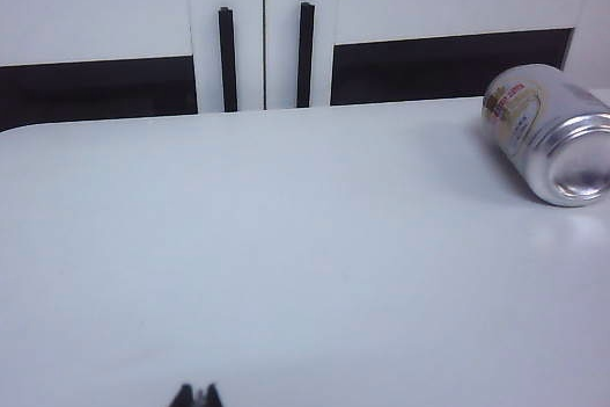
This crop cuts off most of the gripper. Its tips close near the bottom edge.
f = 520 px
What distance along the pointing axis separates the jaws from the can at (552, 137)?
Approx. 9.3 inches.

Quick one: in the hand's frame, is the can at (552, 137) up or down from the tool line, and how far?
1.9 inches down.

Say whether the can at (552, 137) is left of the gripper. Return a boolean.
false

